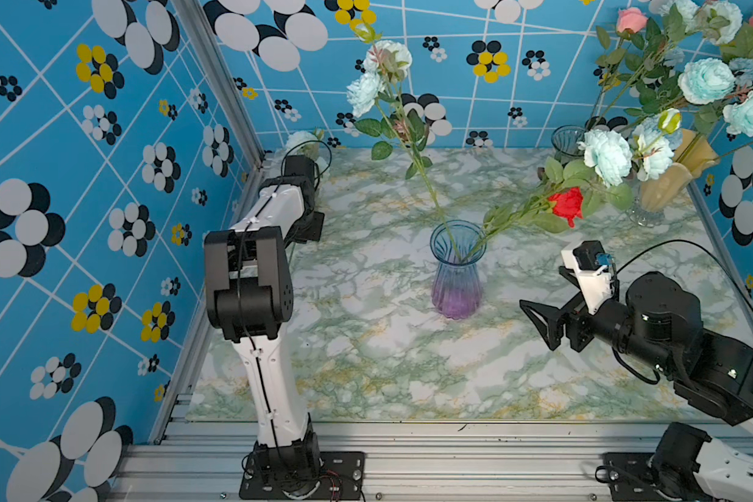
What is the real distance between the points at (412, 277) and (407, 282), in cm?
1.8
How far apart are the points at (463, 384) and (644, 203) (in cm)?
58.5
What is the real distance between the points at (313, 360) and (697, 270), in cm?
84.6
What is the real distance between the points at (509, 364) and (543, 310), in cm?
32.7
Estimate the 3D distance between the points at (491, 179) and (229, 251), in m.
0.729
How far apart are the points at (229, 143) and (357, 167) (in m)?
0.325
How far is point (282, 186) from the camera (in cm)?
74.3
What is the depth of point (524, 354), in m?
0.889
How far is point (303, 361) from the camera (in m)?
0.878
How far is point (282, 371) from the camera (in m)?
0.608
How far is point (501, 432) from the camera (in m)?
0.815
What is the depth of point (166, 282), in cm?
87.8
